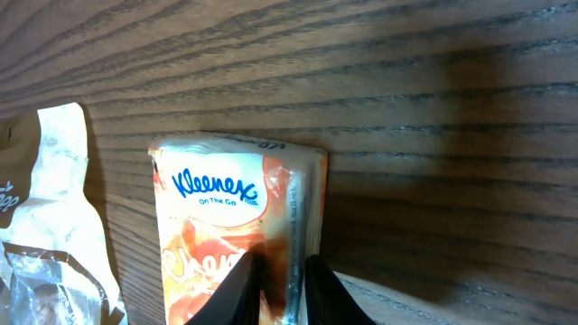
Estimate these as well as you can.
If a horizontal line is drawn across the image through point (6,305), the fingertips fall above it.
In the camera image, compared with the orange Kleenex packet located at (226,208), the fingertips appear lower.
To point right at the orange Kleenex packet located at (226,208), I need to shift 18 millimeters left and 23 millimeters up.
